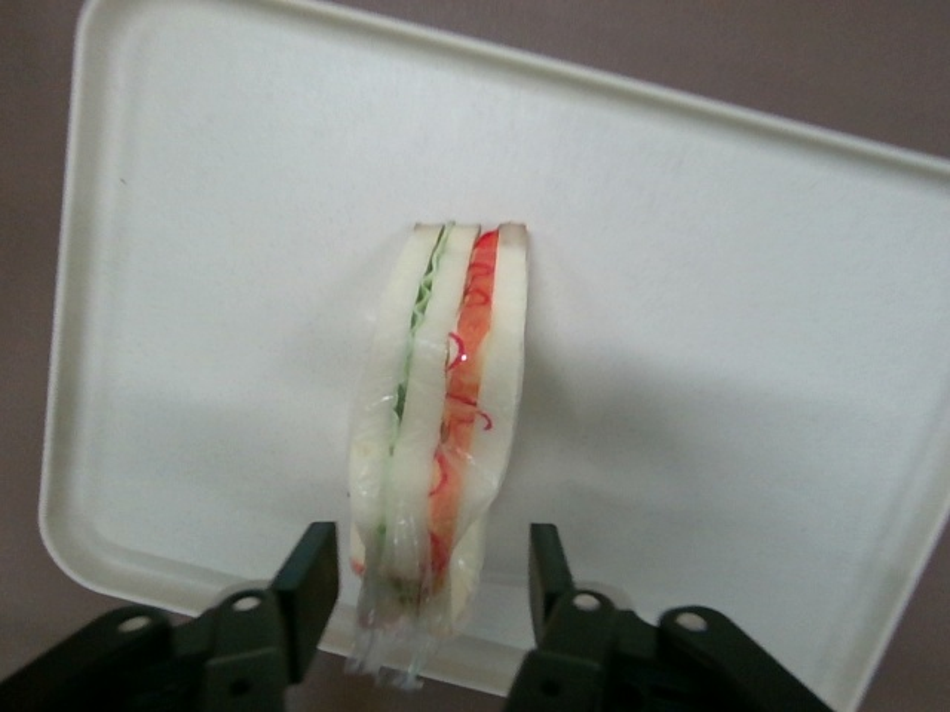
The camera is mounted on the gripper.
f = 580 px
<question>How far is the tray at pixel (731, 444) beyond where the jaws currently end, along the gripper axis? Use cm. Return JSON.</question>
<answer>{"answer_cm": 8.2}</answer>
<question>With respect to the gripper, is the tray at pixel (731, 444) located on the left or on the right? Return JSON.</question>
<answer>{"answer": "right"}</answer>
